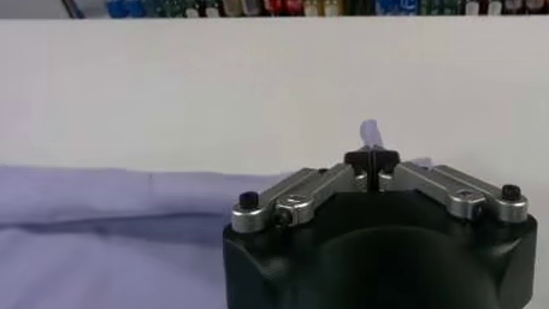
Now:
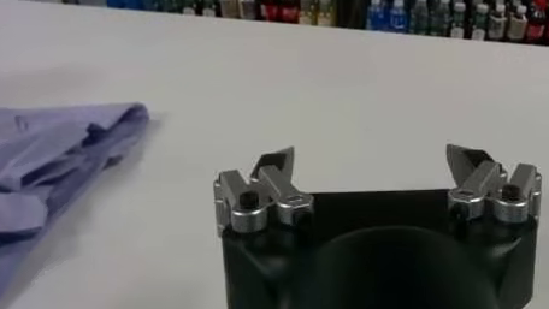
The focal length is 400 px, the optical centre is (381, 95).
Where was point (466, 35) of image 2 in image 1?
[482, 10]
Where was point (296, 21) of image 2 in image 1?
[302, 11]
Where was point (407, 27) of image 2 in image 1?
[418, 6]
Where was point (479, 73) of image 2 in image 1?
[510, 54]
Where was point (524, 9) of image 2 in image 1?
out of view
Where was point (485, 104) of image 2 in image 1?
[522, 90]
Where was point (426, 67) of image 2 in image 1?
[448, 53]
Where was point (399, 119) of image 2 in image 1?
[423, 119]
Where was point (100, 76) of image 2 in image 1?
[86, 98]
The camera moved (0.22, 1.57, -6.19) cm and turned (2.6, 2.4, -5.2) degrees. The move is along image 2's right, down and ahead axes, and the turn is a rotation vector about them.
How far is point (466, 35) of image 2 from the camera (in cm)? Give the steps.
In image 1: (482, 10)
Lens distortion: small
With the camera's turn undone = (482, 10) rotated by (-2.6, -2.4, 5.2) degrees = (470, 38)
Disparity in x = 470 − 466 = 4 px, too small to triangulate
Depth by eye ≈ 149.9 cm
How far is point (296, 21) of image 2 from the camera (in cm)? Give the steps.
In image 1: (302, 11)
Lens distortion: small
With the camera's turn undone = (302, 11) rotated by (-2.6, -2.4, 5.2) degrees = (292, 22)
Disparity in x = 292 − 296 = -4 px, too small to triangulate
Depth by eye ≈ 147.7 cm
